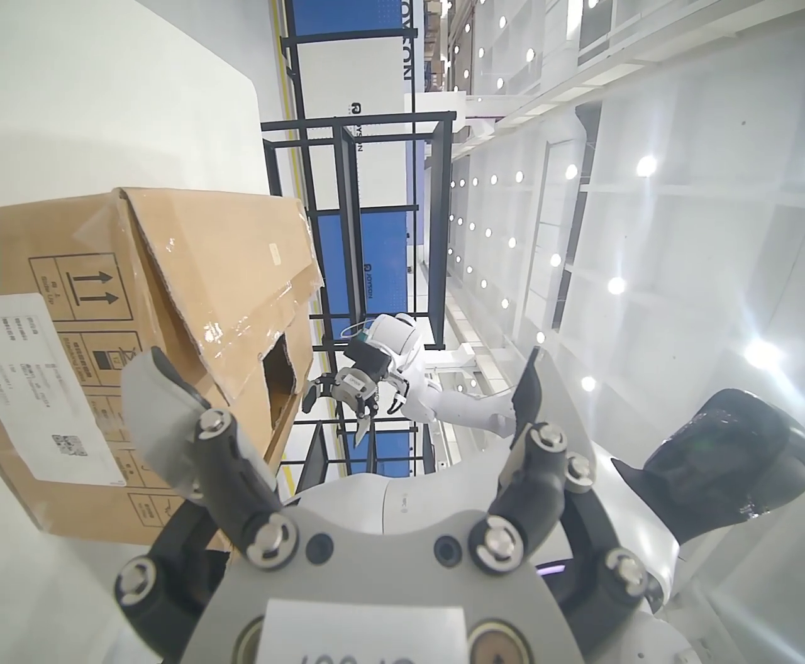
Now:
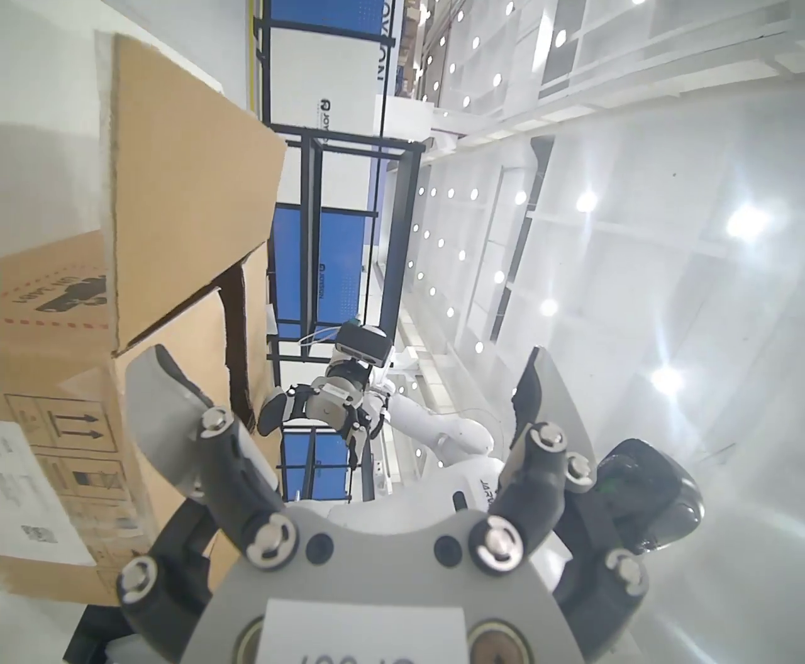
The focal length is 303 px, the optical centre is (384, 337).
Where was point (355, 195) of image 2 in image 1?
[393, 192]
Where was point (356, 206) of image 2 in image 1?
[396, 202]
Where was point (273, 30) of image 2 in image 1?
[299, 46]
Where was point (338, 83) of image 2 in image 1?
[366, 83]
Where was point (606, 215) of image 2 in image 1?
[670, 178]
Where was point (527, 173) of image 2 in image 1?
[576, 145]
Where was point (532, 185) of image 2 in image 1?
[583, 156]
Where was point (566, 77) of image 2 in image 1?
[606, 37]
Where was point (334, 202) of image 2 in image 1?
[373, 201]
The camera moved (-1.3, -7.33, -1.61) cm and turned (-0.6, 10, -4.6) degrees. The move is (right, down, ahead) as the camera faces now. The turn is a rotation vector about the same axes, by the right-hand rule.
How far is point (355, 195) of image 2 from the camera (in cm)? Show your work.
In image 1: (393, 192)
Lens distortion: small
Corrected for the turn = (393, 192) rotated by (0.6, -10, 4.6) degrees = (352, 186)
Parallax in y = 186 - 195 = -9 px, too small to triangulate
Depth ≈ 277.5 cm
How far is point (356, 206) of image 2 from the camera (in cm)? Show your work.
In image 1: (396, 202)
Lens distortion: small
Corrected for the turn = (396, 202) rotated by (0.6, -10, 4.6) degrees = (354, 197)
Parallax in y = 197 - 206 = -9 px, too small to triangulate
Depth ≈ 282.0 cm
